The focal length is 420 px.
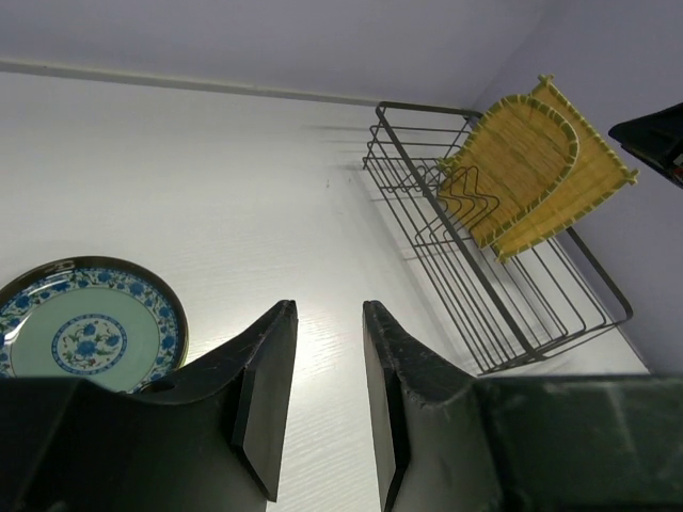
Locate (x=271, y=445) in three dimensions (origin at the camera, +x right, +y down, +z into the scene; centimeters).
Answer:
(-1.9, 4.7, 10.7)

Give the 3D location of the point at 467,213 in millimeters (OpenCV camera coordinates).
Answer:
(199, -78, 673)

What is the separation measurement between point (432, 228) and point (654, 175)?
1.347 ft

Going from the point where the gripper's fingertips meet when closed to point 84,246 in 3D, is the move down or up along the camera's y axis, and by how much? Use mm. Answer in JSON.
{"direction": "up", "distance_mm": 31}

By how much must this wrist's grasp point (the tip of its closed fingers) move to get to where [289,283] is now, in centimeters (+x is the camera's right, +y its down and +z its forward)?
(-5.7, 0.8, 33.2)

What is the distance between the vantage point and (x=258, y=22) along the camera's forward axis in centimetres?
61.2

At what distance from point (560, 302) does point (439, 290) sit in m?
0.269

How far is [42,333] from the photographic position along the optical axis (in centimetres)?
32.3

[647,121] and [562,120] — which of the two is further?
[562,120]

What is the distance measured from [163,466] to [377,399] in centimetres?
6.1

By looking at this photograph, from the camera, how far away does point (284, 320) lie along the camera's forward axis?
4.91 inches

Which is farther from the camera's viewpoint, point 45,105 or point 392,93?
point 392,93

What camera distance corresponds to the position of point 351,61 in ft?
2.437

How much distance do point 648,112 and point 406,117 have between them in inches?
16.46

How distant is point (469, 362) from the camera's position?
20.93 inches

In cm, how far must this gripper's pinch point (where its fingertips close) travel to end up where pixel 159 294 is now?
27.5

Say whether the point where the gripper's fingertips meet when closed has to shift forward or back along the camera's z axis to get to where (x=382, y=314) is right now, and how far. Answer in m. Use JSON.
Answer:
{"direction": "back", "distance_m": 0.024}

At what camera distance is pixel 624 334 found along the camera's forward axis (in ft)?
2.563

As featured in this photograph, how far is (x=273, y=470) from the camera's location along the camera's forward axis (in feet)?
0.358

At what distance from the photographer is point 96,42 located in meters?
0.544

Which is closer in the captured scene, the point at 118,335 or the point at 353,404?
the point at 118,335

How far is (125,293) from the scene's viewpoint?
36.5cm

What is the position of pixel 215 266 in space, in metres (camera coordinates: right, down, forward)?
(-0.140, 0.004, 0.450)

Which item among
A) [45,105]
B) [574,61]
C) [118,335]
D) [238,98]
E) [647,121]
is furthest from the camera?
[574,61]

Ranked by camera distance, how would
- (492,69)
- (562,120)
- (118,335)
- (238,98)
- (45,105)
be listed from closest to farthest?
(118,335) → (45,105) → (562,120) → (238,98) → (492,69)

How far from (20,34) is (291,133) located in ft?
1.146
